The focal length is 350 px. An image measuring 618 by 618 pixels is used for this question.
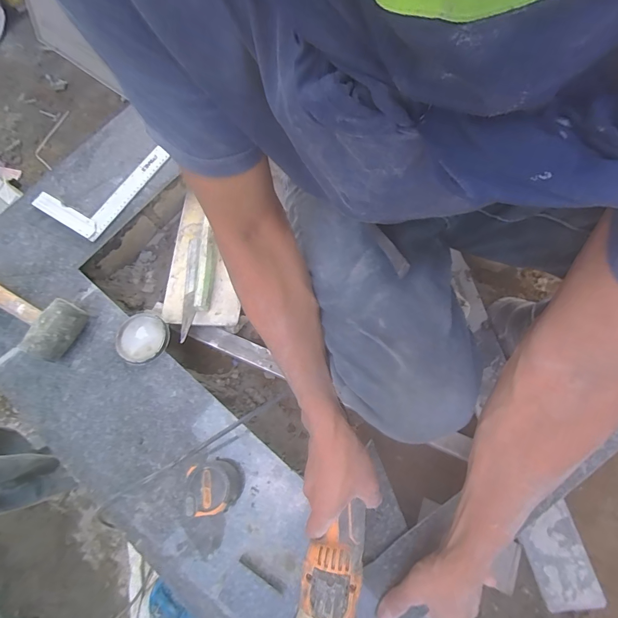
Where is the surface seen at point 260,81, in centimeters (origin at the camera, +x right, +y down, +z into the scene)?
(-2.6, -12.3, 19.0)

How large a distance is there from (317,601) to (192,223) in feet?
2.295

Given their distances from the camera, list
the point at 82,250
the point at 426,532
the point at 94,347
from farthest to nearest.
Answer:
the point at 82,250 → the point at 94,347 → the point at 426,532

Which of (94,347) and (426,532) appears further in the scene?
(94,347)

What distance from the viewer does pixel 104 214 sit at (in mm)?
697

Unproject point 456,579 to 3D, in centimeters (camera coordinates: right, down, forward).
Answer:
(15.3, 28.1, 36.3)

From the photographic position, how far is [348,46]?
0.134 metres

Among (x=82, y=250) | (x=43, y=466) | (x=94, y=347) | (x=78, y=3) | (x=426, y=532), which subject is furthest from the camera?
(x=43, y=466)

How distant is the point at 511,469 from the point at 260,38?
1.188 feet

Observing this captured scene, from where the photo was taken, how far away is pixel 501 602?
55.3cm

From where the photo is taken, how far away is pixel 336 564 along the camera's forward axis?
0.378 metres

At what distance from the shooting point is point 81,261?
0.676m

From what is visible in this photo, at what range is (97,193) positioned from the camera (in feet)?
2.367

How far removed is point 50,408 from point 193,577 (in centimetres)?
35.6

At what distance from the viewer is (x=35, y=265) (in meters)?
0.686

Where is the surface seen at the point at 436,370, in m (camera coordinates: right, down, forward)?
(0.120, 0.058, 0.328)

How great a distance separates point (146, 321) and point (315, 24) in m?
0.581

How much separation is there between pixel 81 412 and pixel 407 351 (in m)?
0.547

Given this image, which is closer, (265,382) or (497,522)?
(497,522)

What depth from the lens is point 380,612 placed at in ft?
1.404

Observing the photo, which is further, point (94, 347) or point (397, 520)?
point (94, 347)

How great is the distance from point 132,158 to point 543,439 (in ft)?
2.793

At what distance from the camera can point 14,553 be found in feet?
4.921
